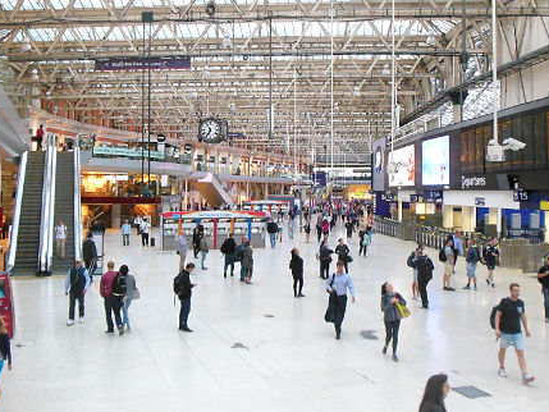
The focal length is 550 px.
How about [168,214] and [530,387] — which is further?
[168,214]

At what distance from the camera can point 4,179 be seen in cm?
3848

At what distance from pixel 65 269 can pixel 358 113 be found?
3778 centimetres

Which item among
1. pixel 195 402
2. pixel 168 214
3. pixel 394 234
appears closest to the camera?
pixel 195 402

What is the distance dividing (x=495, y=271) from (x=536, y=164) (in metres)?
3.70

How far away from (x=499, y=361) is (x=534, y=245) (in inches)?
443

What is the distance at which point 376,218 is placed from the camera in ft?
121

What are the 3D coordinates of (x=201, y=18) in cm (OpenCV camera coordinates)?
(-245, -631, 1843)

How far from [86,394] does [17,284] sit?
31.5ft

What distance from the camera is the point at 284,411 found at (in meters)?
5.96

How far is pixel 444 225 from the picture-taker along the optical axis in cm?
2699

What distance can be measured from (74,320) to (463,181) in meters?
15.1

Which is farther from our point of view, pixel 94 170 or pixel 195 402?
pixel 94 170

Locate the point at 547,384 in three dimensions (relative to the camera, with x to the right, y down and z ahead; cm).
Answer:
(336, 220, 678)

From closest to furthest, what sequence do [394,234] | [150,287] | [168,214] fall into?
[150,287] → [168,214] → [394,234]

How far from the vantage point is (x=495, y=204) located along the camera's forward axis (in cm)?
1842

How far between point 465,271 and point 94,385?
1311 cm

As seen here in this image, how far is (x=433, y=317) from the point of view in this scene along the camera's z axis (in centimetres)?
1050

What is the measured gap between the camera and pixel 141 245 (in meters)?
26.2

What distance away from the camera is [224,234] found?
2458cm

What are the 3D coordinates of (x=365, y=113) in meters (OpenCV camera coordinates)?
(8.21, -8.39, 49.36)

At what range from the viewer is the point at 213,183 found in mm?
49378

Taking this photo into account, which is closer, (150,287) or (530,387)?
(530,387)
